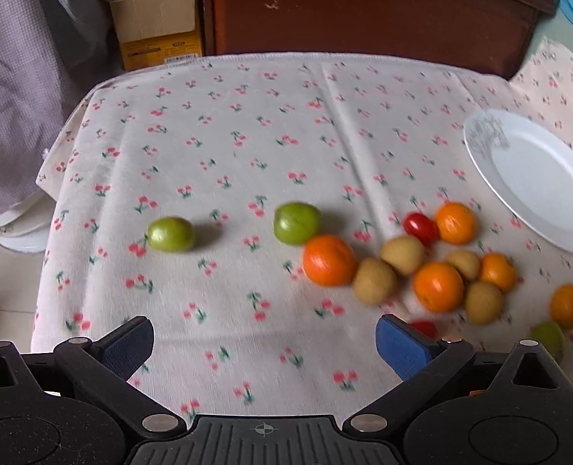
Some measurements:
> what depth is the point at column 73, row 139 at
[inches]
approx. 14 in
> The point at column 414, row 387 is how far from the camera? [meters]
approx. 0.07 m
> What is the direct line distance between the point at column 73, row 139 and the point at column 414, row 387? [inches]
approx. 17 in
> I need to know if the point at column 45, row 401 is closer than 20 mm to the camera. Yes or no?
no
